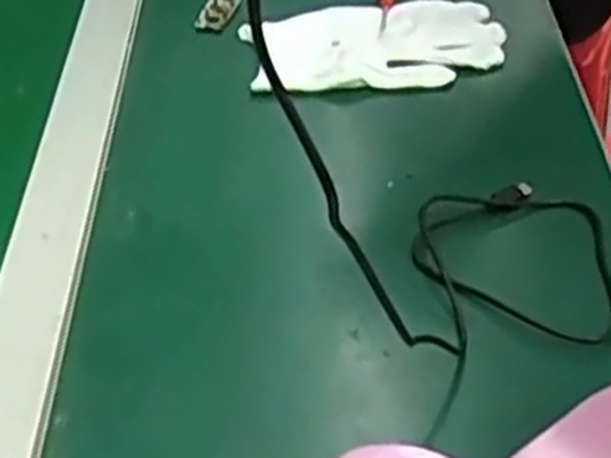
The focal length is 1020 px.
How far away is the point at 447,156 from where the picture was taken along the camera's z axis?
605mm

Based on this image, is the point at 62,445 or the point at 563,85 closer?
the point at 62,445

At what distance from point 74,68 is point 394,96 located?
0.689 ft

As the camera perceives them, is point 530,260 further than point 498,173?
No

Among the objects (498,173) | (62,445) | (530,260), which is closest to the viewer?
(62,445)

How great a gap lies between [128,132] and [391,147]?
0.529ft

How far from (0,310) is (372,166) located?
0.220 metres

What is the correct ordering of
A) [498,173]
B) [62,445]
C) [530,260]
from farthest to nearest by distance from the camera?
1. [498,173]
2. [530,260]
3. [62,445]

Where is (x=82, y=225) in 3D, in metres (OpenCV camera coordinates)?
(-0.123, -0.002, 0.561)

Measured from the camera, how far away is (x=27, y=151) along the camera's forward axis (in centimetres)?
61.8

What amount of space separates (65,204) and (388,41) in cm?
24.1

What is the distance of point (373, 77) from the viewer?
0.652m

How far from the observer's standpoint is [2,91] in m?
0.679

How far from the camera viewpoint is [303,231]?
1.881 ft

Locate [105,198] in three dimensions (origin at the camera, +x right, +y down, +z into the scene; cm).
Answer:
(-11.5, -1.7, 57.9)

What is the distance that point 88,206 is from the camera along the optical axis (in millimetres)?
573

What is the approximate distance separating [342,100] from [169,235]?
0.151 metres

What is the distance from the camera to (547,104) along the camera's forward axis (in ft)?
2.018

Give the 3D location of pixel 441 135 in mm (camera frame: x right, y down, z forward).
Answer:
(82, -57, 616)

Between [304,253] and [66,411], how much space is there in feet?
0.532

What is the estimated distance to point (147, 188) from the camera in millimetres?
587

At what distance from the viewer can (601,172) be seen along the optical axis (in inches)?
22.53
